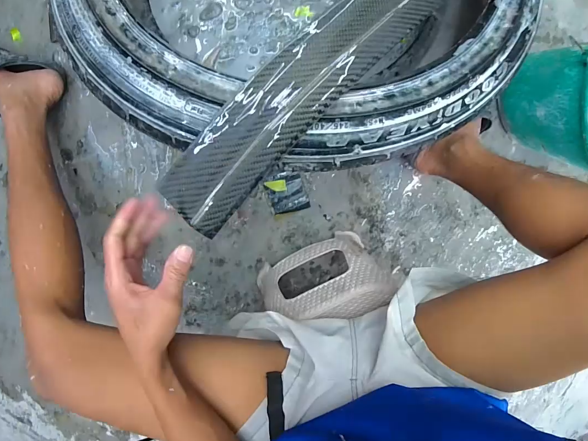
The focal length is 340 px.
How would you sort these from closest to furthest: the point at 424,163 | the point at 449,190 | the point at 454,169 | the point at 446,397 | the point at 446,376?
the point at 446,397, the point at 446,376, the point at 454,169, the point at 424,163, the point at 449,190

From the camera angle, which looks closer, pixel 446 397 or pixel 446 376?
pixel 446 397

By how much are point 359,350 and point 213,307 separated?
349 millimetres

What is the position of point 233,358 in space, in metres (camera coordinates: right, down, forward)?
(-0.078, 0.166, 0.384)

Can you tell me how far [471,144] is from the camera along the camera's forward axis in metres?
0.465

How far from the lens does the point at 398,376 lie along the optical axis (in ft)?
1.169

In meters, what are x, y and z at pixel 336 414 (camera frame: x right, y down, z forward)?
(0.041, 0.219, 0.334)

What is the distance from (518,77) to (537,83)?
4.6 cm

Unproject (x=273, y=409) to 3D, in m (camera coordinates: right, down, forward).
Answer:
(-0.033, 0.231, 0.370)

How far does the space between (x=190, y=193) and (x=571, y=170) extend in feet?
3.096

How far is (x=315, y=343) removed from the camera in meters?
0.398

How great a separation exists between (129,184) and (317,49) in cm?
41.8

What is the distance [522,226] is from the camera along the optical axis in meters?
0.331

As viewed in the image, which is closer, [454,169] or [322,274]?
[454,169]

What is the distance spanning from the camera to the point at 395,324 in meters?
0.395

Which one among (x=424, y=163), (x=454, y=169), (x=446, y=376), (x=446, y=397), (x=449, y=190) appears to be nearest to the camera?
(x=446, y=397)

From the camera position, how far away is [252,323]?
48.2 centimetres

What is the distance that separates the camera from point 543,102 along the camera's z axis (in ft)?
1.472

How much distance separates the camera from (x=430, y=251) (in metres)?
0.678

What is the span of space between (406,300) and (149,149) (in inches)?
18.83

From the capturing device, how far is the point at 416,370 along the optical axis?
0.355 m

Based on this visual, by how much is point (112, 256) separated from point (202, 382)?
0.181 metres

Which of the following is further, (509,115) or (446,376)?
(509,115)
